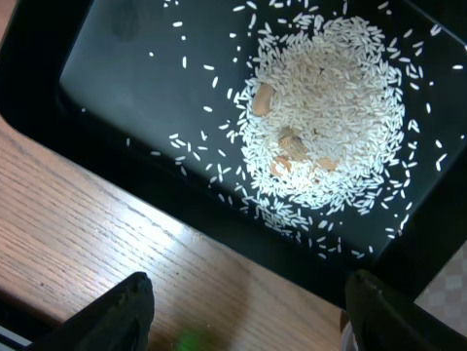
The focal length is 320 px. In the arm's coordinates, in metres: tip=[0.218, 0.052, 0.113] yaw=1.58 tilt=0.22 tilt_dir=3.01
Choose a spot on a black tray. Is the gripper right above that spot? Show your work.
Black tray: at (103, 115)
Spot straight below the gripper: (240, 183)
Offset right in the picture ≈ -0.088 m
Offset up in the picture ≈ 0.046 m
Picture right, in the arm's axes = (cos(yaw), sin(yaw)) = (cos(1.58), sin(1.58)) = (-0.009, 1.000)
Picture up, in the arm's axes = (-sin(yaw), cos(yaw)) = (-1.000, -0.009)
Move = offset right × picture right + offset up × picture up = -0.088 × (-0.009, 1.000) + 0.046 × (-1.000, -0.009) = (-0.045, -0.088) m
Target = tip + move = (0.218, 0.052) + (-0.045, -0.088) = (0.173, -0.036) m
Distance to move = √((-0.045)² + (-0.088)²) = 0.099 m
Lined up (within 0.02 m)? 0.099 ≥ 0.02, so no
